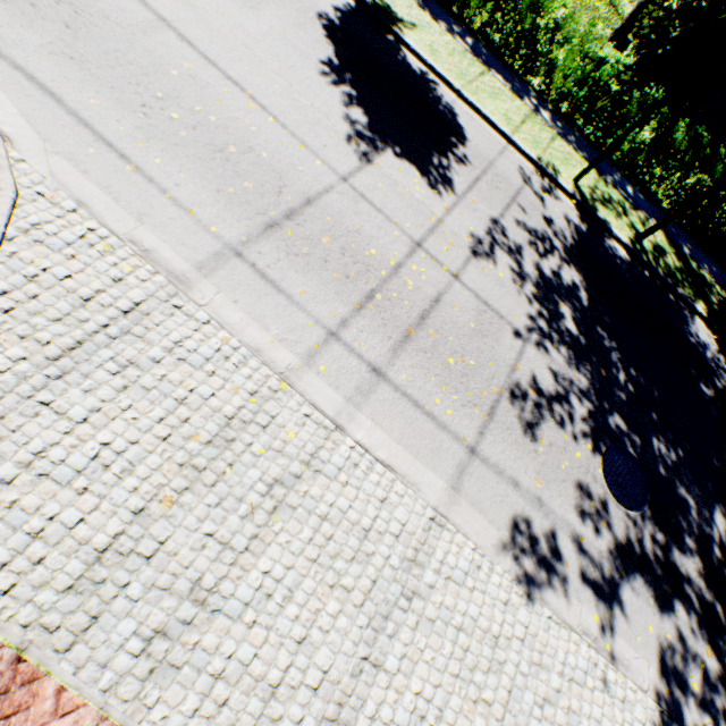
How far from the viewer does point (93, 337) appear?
4.06 meters

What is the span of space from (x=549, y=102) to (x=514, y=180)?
4464 mm

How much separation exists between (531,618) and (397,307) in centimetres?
472

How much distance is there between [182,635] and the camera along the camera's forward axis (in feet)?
11.2

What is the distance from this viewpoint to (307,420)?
4648 mm

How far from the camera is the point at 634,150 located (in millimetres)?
10758

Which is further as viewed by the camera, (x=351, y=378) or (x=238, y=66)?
(x=238, y=66)

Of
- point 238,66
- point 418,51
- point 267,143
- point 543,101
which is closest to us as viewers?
point 267,143

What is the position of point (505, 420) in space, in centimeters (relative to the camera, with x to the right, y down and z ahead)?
(232, 93, 591)

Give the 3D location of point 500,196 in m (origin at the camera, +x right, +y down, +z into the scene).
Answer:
(3.19, -3.84, 8.39)

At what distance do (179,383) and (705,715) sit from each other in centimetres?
864

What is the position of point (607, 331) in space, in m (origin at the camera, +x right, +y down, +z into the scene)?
(5.37, -0.68, 7.97)

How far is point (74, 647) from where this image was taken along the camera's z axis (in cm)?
314

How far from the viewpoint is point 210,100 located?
20.0ft

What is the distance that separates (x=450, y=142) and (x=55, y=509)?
9616 millimetres

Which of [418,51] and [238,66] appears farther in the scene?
[418,51]

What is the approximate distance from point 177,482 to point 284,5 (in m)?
10.0

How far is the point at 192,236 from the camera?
197 inches

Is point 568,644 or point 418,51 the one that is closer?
point 568,644

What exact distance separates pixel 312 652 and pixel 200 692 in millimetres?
1056

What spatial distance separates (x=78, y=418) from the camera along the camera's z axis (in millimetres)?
3721

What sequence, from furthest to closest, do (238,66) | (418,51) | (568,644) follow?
(418,51) → (238,66) → (568,644)

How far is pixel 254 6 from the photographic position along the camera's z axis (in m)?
7.56
